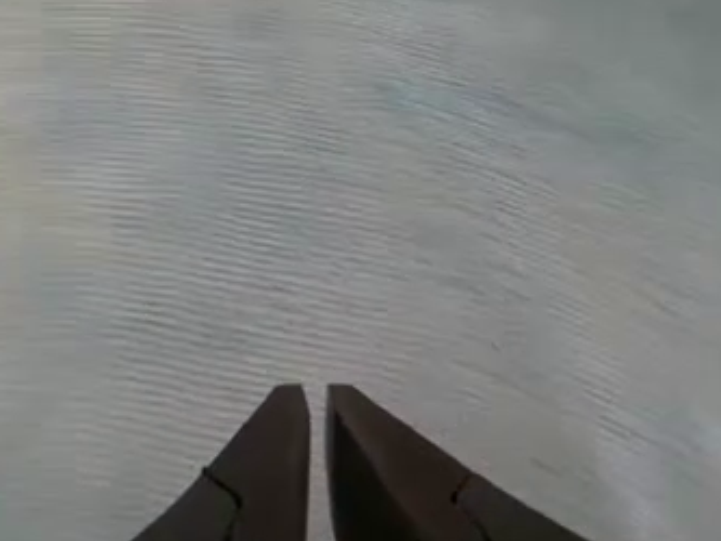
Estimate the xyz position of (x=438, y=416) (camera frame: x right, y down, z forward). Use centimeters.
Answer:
(1.5, 2.8, 13.9)

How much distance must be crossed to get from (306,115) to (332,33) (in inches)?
1.00

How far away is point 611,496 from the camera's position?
0.448 feet

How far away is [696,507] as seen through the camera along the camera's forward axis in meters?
0.138

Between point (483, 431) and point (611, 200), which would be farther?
point (611, 200)

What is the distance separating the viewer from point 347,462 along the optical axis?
3.51 inches

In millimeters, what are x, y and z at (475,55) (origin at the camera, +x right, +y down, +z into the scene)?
(27, -52, 177)

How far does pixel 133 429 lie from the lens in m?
0.130

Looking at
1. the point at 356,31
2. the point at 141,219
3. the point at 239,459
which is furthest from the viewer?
the point at 356,31

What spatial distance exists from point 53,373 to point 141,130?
60 mm

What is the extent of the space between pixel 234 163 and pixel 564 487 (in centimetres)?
9.5

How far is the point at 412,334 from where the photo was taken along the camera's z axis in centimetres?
14.5

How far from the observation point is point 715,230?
16.4cm

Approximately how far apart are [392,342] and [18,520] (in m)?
0.080

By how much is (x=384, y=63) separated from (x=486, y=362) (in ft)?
0.251

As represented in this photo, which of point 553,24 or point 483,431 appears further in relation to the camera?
point 553,24

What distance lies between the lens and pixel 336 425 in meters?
0.094

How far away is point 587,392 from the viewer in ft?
0.474

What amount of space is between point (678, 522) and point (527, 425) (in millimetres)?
31

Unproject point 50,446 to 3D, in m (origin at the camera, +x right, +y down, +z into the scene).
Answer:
(-0.060, 0.034, 0.127)

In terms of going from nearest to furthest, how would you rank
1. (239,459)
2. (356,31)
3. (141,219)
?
(239,459), (141,219), (356,31)

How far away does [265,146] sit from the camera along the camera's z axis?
16.0cm

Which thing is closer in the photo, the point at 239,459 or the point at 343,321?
the point at 239,459
